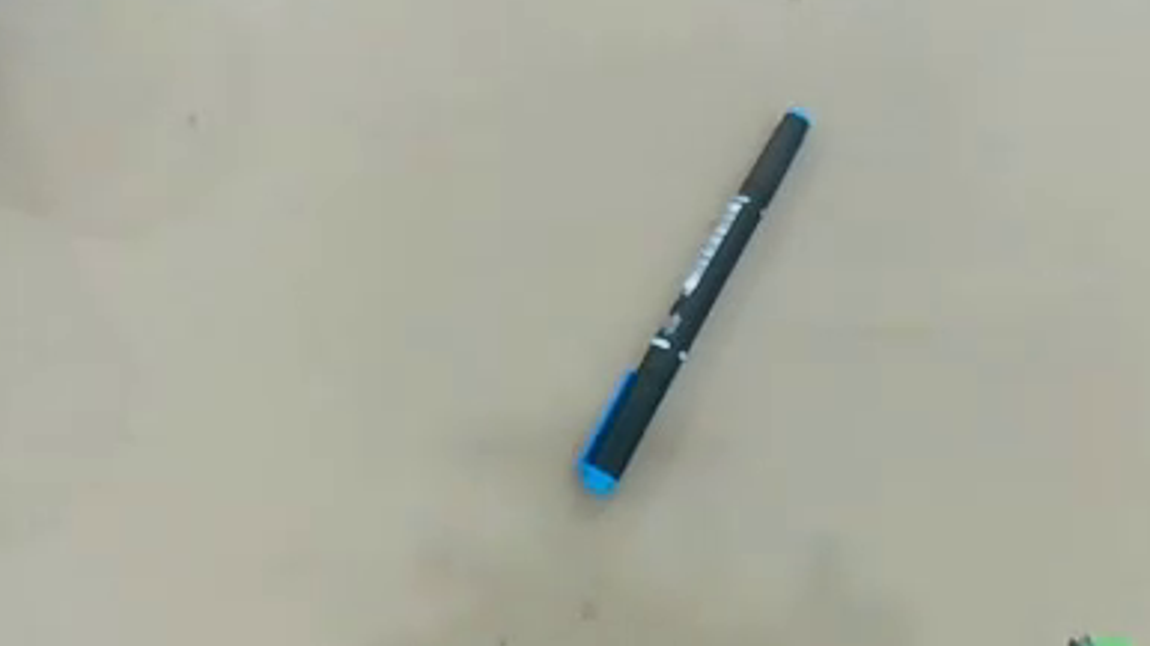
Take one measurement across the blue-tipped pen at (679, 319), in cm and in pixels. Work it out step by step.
Actual span ~ 13.3 cm
Endpoints: (587, 490), (792, 110)
Apparent span = sqrt((792 - 587)**2 + (490 - 110)**2) = 432 px
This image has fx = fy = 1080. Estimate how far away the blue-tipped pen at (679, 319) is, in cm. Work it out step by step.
Depth = focal length * actual span / apparent span = 1080 * 13.3 / 432 = 33.2 cm
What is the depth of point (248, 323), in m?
0.295
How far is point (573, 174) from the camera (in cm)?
31.8
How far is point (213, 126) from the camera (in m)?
0.296
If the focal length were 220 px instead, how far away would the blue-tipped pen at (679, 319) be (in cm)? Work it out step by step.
Depth = focal length * actual span / apparent span = 220 * 13.3 / 432 = 6.8 cm
